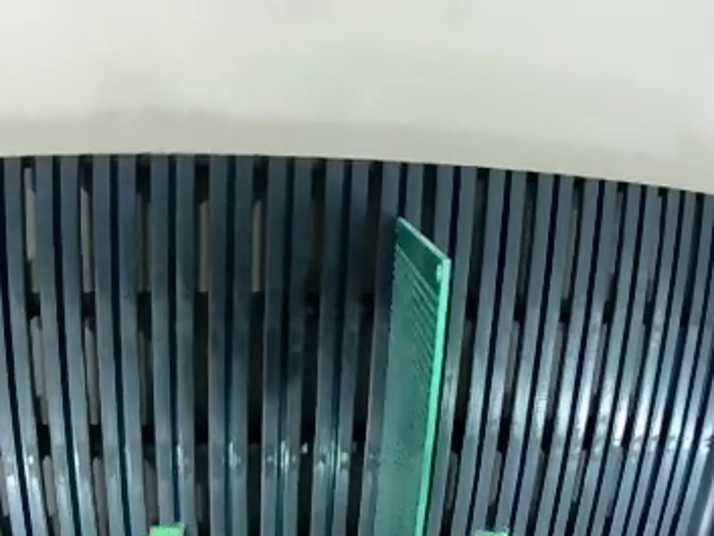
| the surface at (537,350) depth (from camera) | 22.2cm |
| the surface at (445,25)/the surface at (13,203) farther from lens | The surface at (445,25) |
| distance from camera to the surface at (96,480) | 20.2cm |
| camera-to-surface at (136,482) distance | 20.1cm |
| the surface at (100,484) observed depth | 20.3cm |
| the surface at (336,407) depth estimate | 21.3cm |
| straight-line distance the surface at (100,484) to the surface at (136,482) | 1.3cm |
